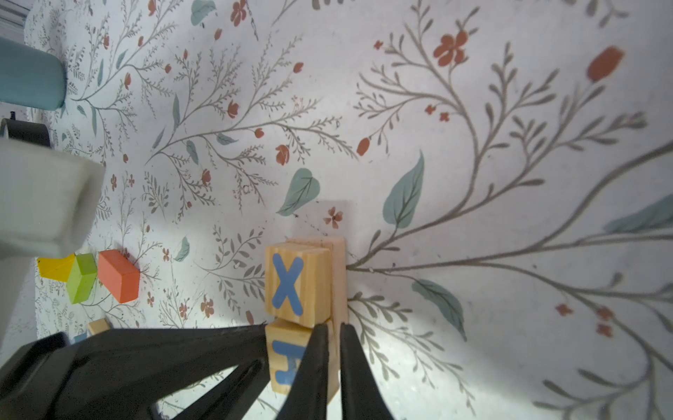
| straight-line distance the skewed orange block @ (117, 273) to the wooden letter cube @ (288, 336) | 23 centimeters |
| camera range to the skewed orange block @ (117, 273) | 23 centimeters |
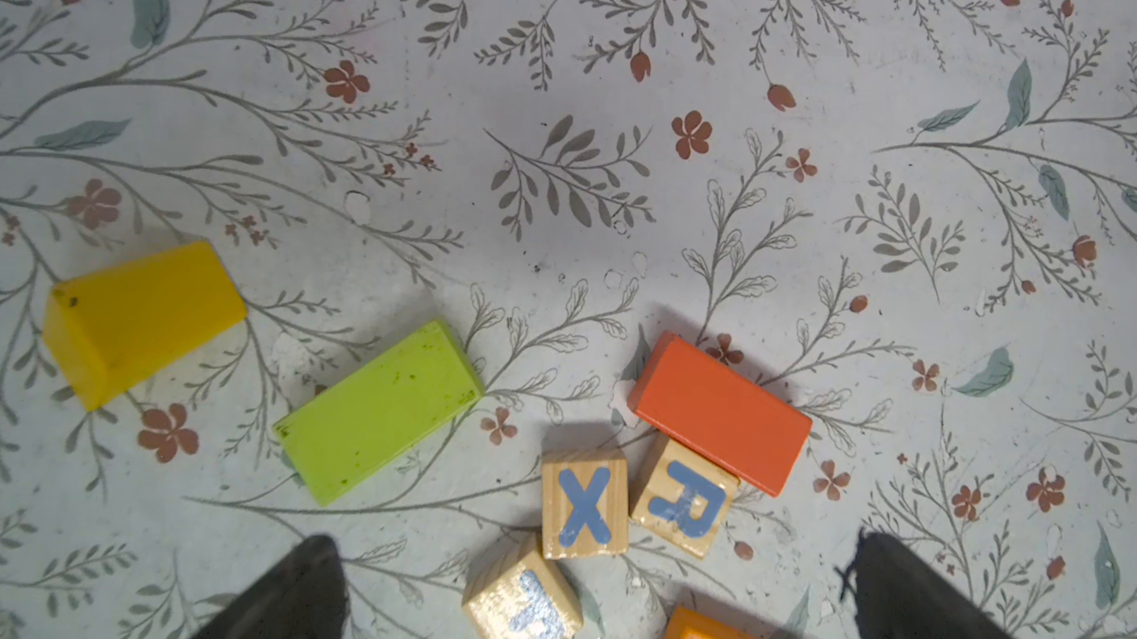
| straight-line distance the green block @ (368, 417) to the yellow block @ (137, 313) | 7 centimeters |
| camera range to the yellow block @ (137, 313) | 17 centimeters |
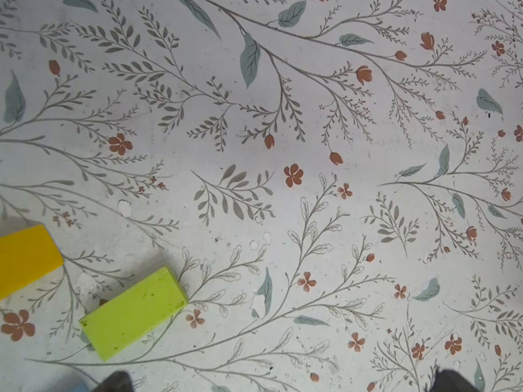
| camera range to the lime green block | 21 centimeters |
